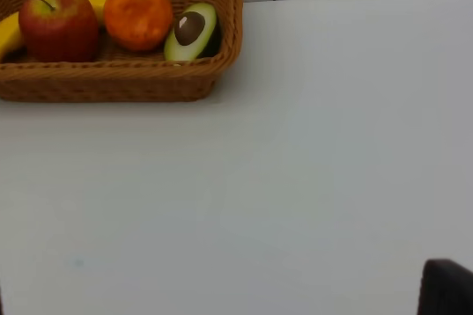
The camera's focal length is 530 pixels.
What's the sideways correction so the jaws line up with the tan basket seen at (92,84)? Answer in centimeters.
left: 10.4
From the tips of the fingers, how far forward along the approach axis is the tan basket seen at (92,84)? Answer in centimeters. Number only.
40.8
